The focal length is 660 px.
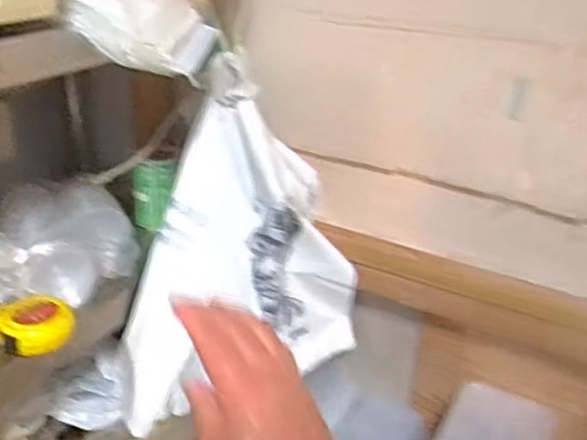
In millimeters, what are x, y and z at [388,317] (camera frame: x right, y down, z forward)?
(136, 140, 946)

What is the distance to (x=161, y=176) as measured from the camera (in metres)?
0.842

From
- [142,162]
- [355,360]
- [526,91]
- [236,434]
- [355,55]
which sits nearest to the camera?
[236,434]

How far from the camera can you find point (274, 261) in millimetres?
769

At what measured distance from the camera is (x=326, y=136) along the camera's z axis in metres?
0.815

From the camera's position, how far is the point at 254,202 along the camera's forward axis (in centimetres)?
78.8

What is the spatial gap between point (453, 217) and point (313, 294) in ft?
0.674

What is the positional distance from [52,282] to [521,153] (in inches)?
20.31

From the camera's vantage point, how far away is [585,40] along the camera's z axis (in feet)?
2.079

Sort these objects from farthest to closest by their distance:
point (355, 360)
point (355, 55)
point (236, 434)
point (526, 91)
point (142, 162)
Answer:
point (355, 360) → point (142, 162) → point (355, 55) → point (526, 91) → point (236, 434)

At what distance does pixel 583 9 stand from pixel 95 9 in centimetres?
44.4

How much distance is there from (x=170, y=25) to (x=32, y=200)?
330 millimetres

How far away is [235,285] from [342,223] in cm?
24.5

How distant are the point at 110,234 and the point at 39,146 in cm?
22.4

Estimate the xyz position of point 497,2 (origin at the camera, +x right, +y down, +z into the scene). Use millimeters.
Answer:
(204, -218, 666)

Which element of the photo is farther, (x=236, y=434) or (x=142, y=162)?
(x=142, y=162)

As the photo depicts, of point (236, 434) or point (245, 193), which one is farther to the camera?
point (245, 193)

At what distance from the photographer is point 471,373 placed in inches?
35.70

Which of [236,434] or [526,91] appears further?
[526,91]

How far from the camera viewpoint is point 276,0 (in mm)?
755

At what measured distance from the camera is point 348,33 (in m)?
0.752

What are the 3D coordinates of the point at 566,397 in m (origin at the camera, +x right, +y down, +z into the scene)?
(0.322, 0.210, 0.782)

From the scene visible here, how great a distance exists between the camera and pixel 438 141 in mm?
757
